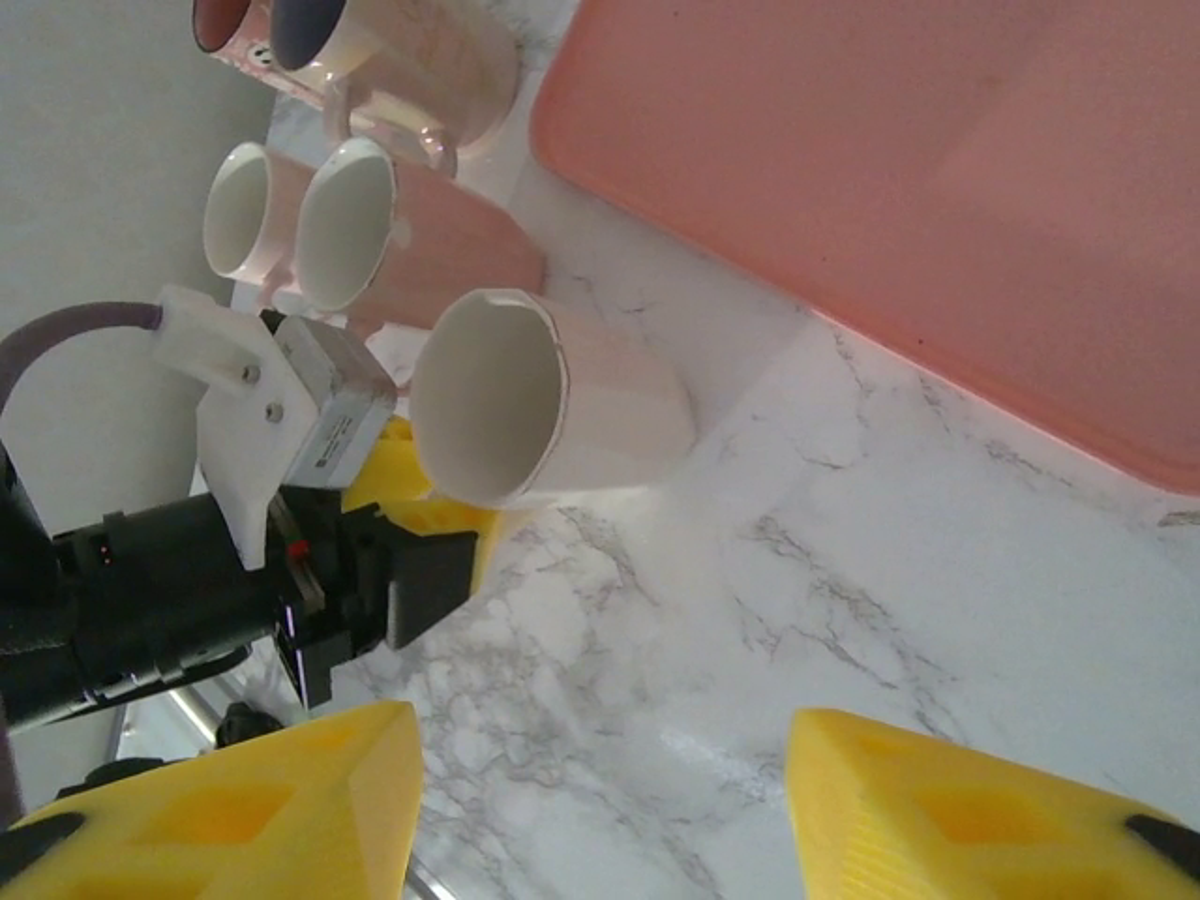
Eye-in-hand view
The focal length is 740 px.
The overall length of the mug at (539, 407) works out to 11.4 centimeters.
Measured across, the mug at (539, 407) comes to 7.9 centimeters.
